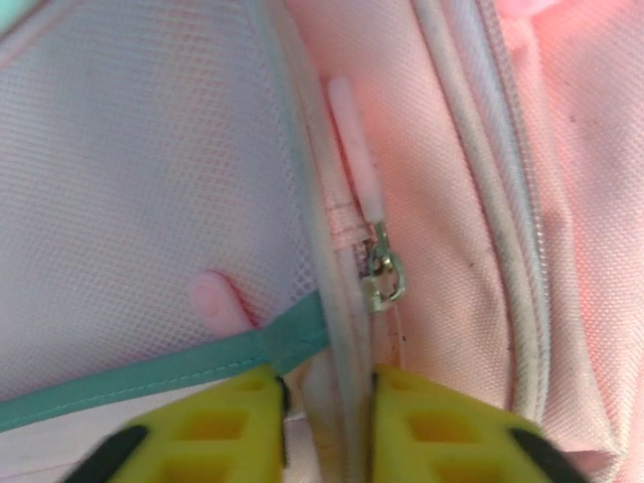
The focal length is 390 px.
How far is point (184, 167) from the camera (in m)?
0.086
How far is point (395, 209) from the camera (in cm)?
8.9
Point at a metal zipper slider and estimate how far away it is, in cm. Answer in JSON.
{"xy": [385, 284], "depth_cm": 8.2}
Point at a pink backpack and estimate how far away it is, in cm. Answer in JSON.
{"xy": [191, 225], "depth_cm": 8.9}
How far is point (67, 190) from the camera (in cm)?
9.8
